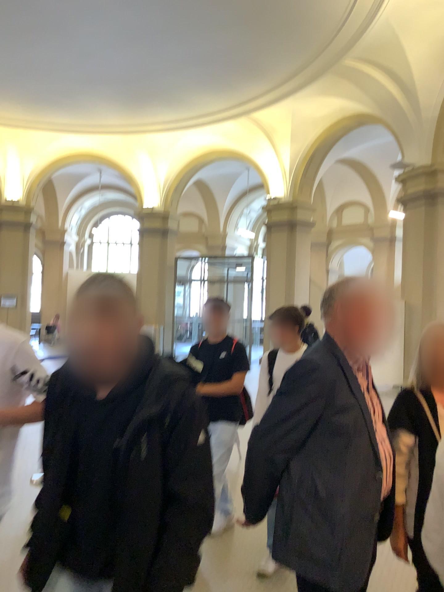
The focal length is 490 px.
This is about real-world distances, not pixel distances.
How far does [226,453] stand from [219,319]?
96cm

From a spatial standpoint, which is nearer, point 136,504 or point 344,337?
point 136,504

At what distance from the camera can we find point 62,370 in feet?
4.73

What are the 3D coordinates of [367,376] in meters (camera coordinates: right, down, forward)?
(0.50, 0.29, 1.72)

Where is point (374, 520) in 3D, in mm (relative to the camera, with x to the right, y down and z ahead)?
(488, 727, 1586)

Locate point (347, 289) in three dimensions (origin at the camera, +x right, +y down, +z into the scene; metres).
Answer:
(0.43, -0.02, 1.71)

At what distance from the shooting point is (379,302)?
5.66 feet

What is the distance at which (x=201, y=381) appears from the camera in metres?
3.44

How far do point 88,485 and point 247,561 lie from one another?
2.28 meters

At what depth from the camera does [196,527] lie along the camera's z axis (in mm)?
1311

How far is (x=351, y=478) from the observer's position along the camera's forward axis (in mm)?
1567

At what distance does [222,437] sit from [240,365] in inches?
20.4

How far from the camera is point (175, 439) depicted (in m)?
1.36

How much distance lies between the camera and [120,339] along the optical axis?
1.28 m

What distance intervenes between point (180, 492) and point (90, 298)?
1.92ft

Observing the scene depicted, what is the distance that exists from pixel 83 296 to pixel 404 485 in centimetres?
155

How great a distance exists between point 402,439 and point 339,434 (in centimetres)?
59

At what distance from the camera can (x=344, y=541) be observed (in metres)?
1.52

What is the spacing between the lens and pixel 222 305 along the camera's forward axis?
3.54 metres
